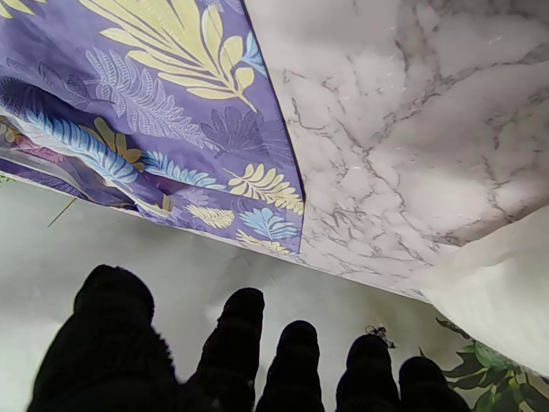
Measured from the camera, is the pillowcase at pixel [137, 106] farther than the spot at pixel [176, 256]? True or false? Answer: false
